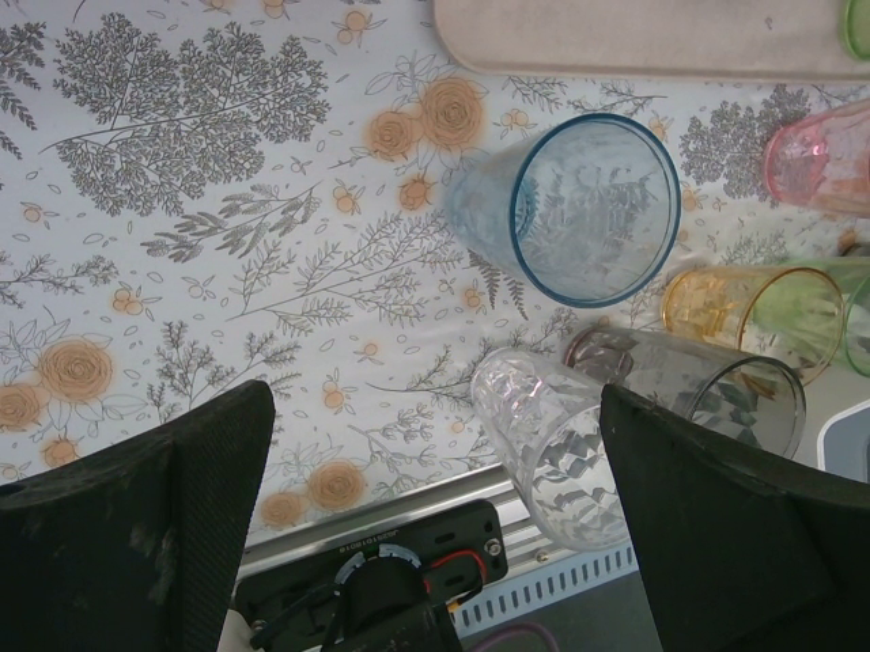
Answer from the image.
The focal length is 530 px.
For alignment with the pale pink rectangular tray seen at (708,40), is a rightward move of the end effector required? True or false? True
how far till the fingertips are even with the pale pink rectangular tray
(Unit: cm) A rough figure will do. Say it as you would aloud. Thirty-one centimetres
